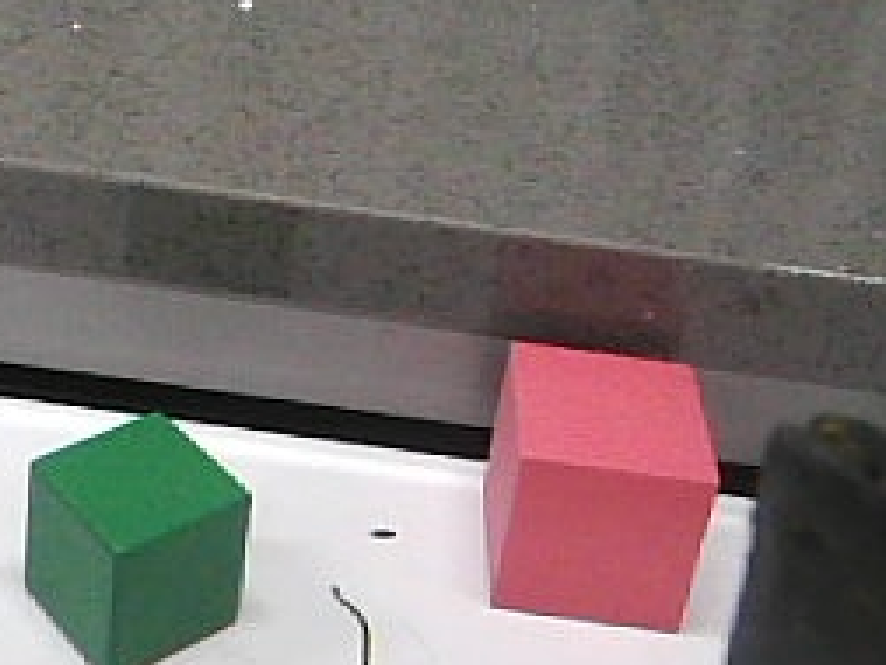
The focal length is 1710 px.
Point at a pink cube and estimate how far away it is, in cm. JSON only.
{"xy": [600, 449], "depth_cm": 51.9}
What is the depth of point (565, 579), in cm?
53.3
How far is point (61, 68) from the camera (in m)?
0.635
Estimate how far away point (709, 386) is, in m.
0.580
